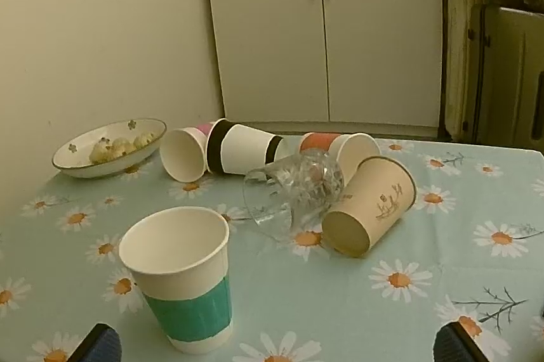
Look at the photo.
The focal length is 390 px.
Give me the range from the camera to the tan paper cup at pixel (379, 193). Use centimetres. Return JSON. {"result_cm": 34.3}
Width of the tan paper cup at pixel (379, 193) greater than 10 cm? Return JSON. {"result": false}
